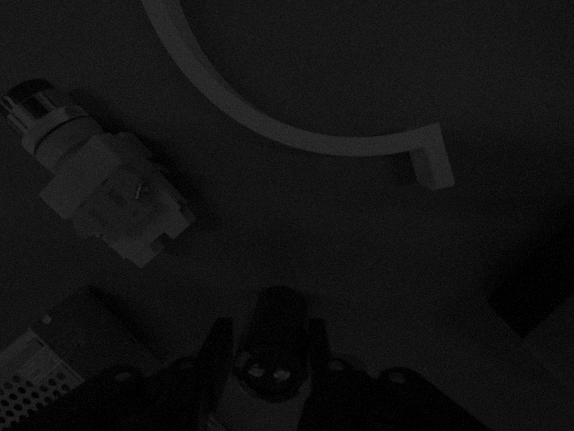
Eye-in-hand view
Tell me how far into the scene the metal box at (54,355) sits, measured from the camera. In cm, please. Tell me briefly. Estimated at 14.6 centimeters.
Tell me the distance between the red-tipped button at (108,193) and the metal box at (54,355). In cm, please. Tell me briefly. Best guess: 7.5 centimeters.
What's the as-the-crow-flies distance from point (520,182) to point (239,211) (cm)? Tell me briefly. approx 12.8 centimeters
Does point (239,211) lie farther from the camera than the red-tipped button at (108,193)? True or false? True
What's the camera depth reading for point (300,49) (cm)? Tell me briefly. About 14.4 centimeters from the camera.
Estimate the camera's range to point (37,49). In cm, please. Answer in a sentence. It's roughly 15.0 centimeters from the lens.
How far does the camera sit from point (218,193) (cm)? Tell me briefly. Looks like 16.3 centimeters.
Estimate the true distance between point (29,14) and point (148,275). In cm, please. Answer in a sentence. I get 12.5 centimeters.
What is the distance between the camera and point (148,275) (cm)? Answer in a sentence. That's 17.7 centimeters.
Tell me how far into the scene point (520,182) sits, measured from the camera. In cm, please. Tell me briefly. Roughly 15.5 centimeters from the viewpoint.
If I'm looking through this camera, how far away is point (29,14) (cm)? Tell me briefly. Depth: 14.6 centimeters.
